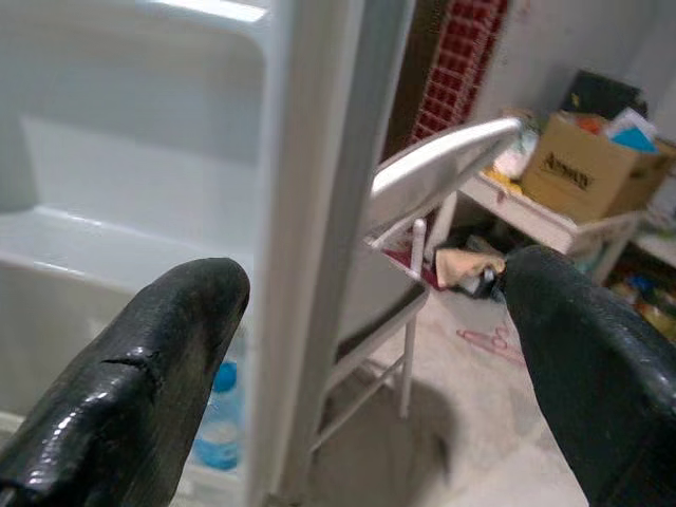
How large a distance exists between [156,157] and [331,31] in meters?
0.179

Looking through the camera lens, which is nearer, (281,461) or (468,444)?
(281,461)

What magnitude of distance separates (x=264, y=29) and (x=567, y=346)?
8.14 inches

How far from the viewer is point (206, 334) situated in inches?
3.13

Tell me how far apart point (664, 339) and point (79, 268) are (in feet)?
1.238

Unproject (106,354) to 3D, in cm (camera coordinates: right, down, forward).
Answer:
(-3.3, 1.5, 6.0)

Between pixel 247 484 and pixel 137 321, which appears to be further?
pixel 247 484

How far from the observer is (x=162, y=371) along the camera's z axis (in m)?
0.062

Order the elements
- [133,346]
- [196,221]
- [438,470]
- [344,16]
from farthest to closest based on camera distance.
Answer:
1. [438,470]
2. [196,221]
3. [344,16]
4. [133,346]

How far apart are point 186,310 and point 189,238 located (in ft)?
1.010

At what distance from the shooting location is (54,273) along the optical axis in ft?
1.114

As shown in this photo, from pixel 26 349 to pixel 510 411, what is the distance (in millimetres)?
1033

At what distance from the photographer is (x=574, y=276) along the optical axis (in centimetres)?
8.2

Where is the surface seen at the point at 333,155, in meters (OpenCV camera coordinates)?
(-0.002, -0.061, 0.279)

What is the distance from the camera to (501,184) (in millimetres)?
1321

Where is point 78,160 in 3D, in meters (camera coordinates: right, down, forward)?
(-0.214, -0.073, 0.350)

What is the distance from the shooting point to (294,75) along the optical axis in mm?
228

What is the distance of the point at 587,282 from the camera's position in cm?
7.9

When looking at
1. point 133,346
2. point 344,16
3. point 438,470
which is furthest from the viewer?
point 438,470

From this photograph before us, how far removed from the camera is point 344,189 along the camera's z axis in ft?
0.993

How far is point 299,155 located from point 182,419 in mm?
207

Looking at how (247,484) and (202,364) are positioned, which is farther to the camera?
(247,484)

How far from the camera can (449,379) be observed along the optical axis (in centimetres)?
112.7
